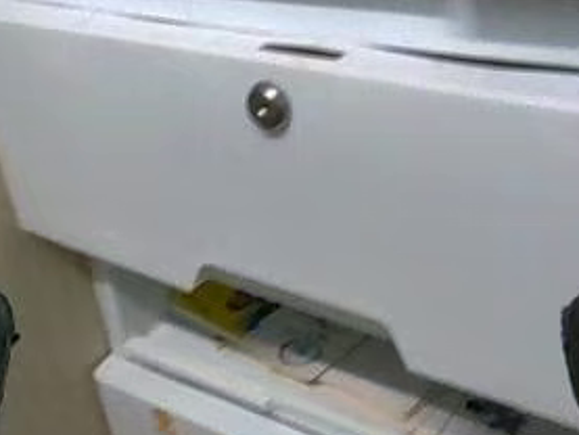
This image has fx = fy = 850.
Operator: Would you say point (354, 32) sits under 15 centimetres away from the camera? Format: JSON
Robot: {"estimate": false}
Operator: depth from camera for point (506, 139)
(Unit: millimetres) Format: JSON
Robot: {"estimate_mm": 284}
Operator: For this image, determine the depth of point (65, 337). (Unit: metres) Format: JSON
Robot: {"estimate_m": 0.563}
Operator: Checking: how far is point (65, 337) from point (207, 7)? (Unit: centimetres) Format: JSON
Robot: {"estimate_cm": 29.5}
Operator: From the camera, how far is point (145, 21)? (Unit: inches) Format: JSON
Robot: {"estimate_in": 14.4}
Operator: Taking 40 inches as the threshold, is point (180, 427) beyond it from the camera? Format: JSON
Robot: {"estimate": false}
